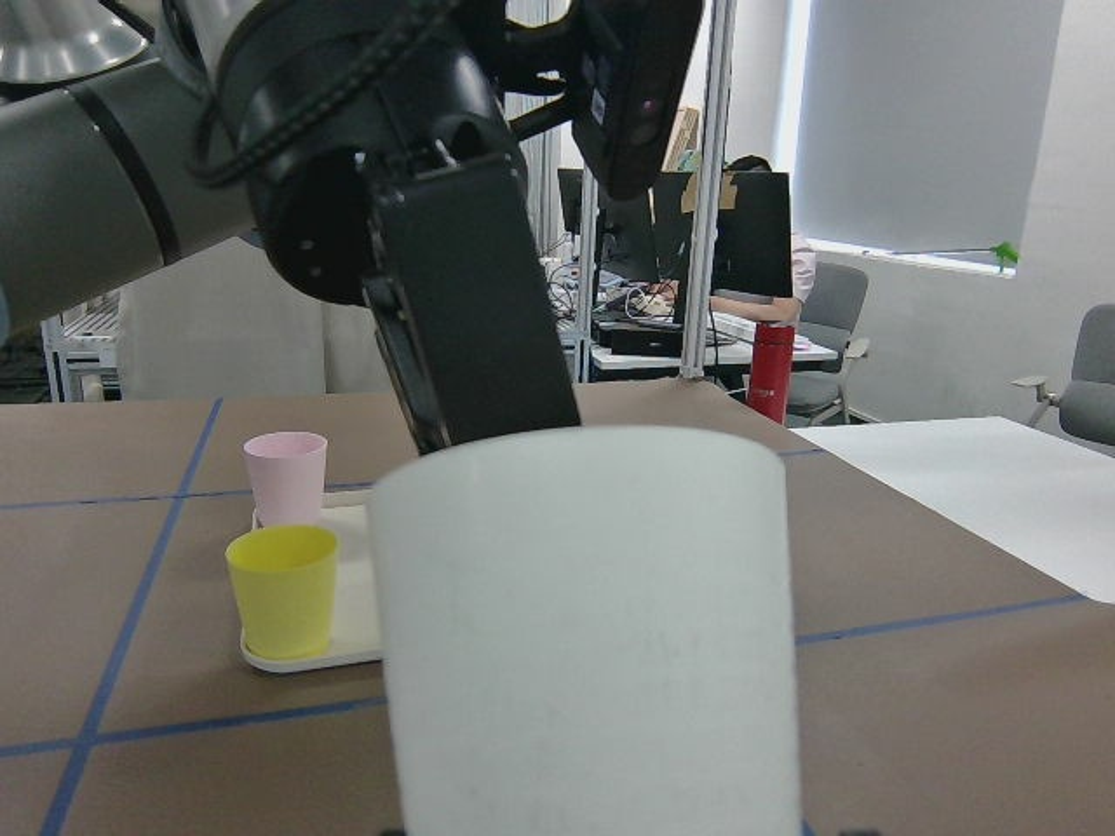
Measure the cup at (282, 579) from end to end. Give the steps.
True size ~ 9.7 cm
Edge pixels: (282, 526), (282, 659)
Size in pixels = 659 - 526 = 133 px
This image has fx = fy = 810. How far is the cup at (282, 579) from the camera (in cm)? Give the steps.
Depth = focal length * true size / size in pixels = 810 * 9.7 / 133 = 59.1 cm
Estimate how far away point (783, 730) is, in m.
0.12
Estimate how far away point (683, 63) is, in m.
0.25
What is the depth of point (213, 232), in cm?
28.9
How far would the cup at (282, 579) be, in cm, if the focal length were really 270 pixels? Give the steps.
Depth = focal length * true size / size in pixels = 270 * 9.7 / 133 = 19.7 cm
